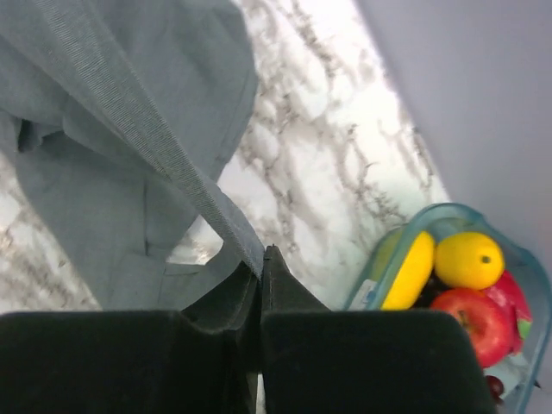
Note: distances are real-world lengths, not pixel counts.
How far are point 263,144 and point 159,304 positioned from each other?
19.9 cm

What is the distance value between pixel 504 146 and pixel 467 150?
0.04 metres

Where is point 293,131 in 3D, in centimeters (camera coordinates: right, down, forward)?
(1.8, -8.9, 39.2)

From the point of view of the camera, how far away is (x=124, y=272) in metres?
0.32

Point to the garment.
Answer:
[103,112]

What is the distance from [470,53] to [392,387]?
1.333ft

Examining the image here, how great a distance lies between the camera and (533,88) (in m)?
0.31

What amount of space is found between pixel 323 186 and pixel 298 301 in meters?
0.33

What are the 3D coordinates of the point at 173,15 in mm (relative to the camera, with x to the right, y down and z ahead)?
(-108, -200, 345)

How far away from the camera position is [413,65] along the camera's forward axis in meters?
0.41

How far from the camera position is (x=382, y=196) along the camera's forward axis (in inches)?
16.93

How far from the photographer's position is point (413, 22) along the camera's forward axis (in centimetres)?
37.9

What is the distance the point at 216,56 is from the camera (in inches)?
14.06

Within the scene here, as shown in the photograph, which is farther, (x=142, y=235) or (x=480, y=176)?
(x=480, y=176)

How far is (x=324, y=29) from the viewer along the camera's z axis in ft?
1.33

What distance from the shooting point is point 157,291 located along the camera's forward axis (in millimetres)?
327

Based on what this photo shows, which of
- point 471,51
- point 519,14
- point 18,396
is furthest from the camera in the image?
point 471,51

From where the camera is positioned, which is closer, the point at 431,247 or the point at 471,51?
the point at 471,51
